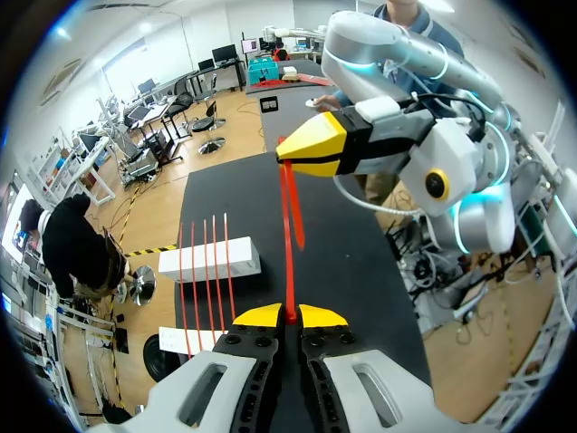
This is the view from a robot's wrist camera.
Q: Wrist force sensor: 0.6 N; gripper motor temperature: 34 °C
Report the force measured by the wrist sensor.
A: The wrist sensor measures a force of 0.6 N.
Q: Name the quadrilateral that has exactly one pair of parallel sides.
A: A trapezoid (trapezium)
Q: For this image, determine the depth of the surface at (238, 66). [metres] Reply in plain English.
A: That's 3.15m.
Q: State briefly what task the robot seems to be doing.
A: Handling red strips with two grippers
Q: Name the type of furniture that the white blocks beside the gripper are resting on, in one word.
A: Table
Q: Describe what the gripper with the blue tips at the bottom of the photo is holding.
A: The gripper's tips are yellow, not blue, and they're holding a red strip.
Q: How far into the scene is the tabletop seen at (343, 262), counting from the camera in metres? Reply in plain English.
A: About 0.52m.
